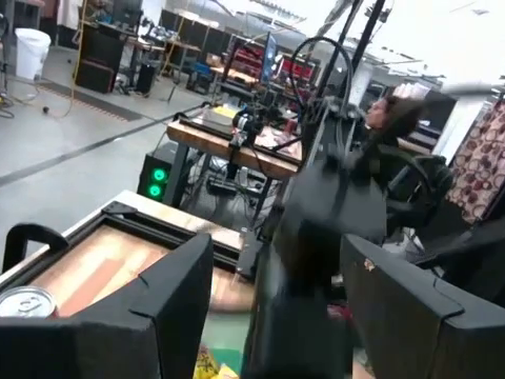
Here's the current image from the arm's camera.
Q: how much left or right till im lined up with the red can seen at x=26, y=301
[m] Roughly is fine.
A: left by 0.24
Q: How far should I advance the hand so its fingertips are level with the red can seen at x=26, y=301 (m)? Roughly is fine.
A: 0.20
